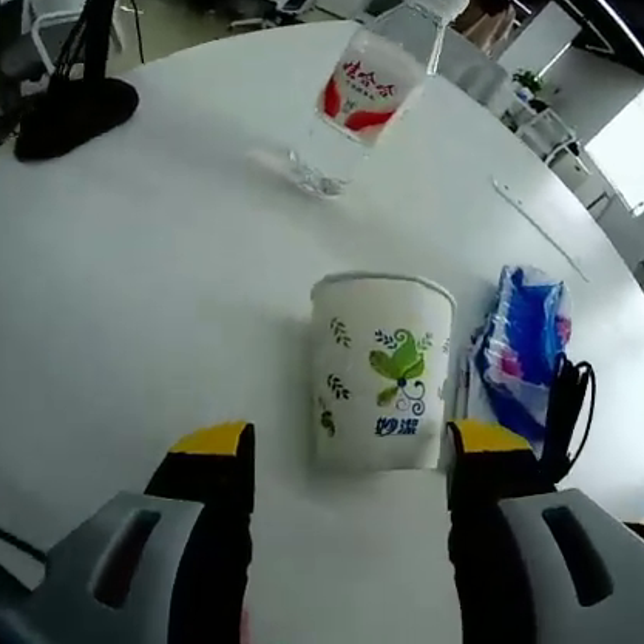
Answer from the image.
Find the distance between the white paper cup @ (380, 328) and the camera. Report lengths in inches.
It's roughly 5.0 in from the lens.
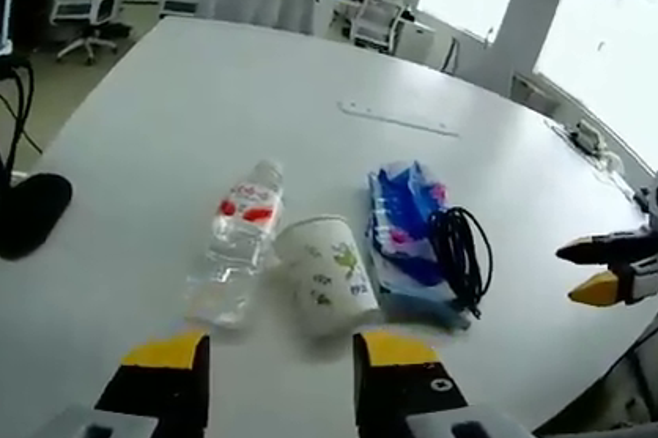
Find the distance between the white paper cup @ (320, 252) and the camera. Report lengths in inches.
It's roughly 9.3 in from the lens.
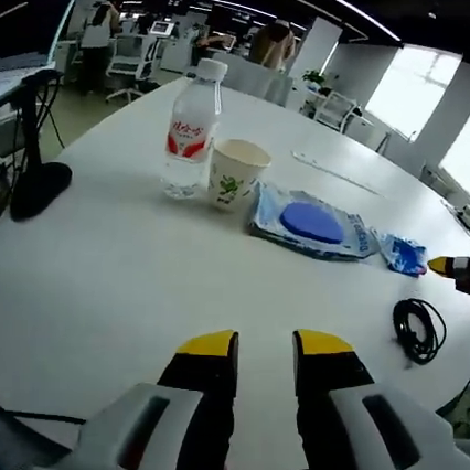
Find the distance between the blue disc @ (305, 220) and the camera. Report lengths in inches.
It's roughly 13.5 in from the lens.
